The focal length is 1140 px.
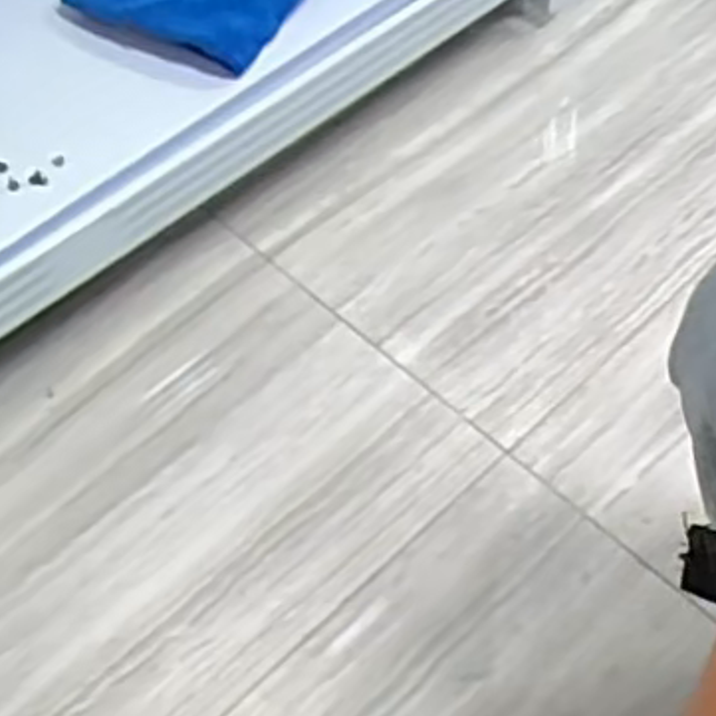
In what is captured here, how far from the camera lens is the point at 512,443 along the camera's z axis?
79.9 centimetres

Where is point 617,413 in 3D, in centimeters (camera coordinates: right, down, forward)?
(18.4, 3.9, 80.4)

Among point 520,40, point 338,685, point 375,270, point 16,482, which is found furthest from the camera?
point 520,40

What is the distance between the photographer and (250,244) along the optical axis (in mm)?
925

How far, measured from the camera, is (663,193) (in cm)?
92.7

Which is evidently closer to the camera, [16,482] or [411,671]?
[411,671]

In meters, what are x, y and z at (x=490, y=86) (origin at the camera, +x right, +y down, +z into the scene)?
(0.117, -0.240, 0.998)

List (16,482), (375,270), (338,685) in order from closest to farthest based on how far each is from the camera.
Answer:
(338,685) → (16,482) → (375,270)

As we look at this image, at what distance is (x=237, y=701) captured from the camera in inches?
27.80

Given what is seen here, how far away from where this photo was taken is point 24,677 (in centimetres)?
72.4

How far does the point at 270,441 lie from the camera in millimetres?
808

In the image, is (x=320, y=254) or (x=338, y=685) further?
(x=320, y=254)

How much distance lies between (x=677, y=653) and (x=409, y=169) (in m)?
0.45

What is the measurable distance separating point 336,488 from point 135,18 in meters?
0.39

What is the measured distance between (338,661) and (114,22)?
50.0cm

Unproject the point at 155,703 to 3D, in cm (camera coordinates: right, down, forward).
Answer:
(-12.5, 21.3, 70.8)

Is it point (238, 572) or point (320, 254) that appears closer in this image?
point (238, 572)

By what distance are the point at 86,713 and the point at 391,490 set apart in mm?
243

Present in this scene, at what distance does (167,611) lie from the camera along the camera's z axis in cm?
74.4

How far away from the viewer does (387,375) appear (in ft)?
2.75

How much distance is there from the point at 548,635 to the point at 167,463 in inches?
11.28

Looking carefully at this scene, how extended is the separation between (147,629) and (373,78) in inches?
18.30

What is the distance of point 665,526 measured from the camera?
0.75 m
